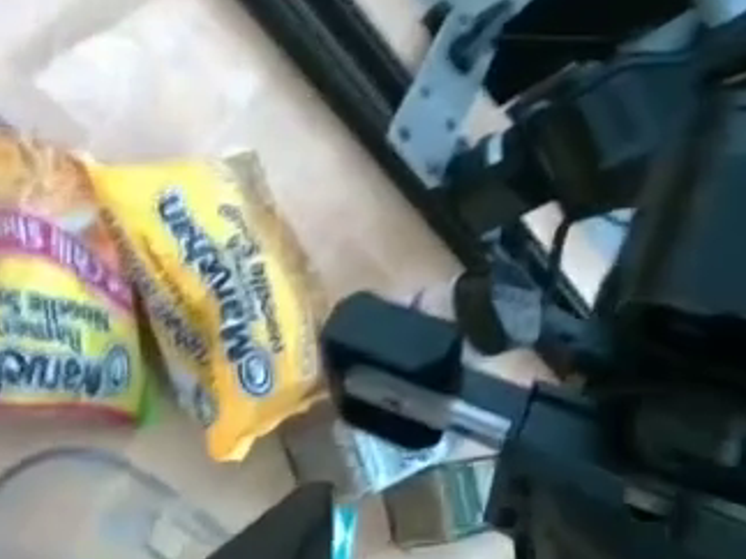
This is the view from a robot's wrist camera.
1. Before grasping the packet located at <218, 262>, does the gripper need to go left? (yes/no)
yes
2. How far must the jaws travel forward to reach the level of the packet located at <218, 262> in cm?
20.5 cm
